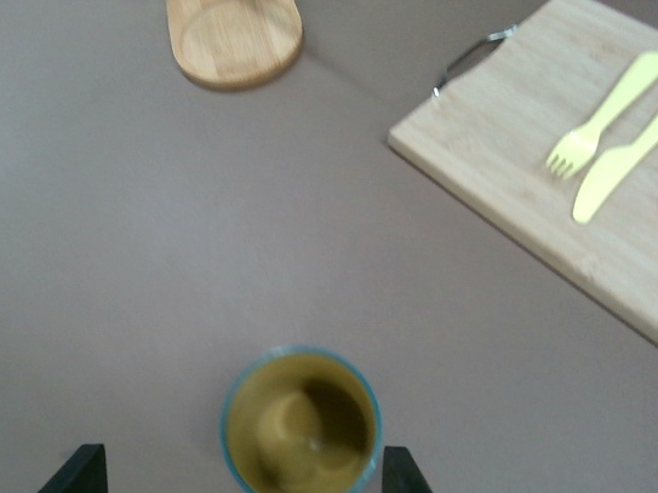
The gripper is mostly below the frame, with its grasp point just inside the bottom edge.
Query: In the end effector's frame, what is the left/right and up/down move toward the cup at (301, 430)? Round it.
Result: 3 centimeters to the right, 5 centimeters down.
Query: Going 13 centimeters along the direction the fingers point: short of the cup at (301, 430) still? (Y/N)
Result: Y.
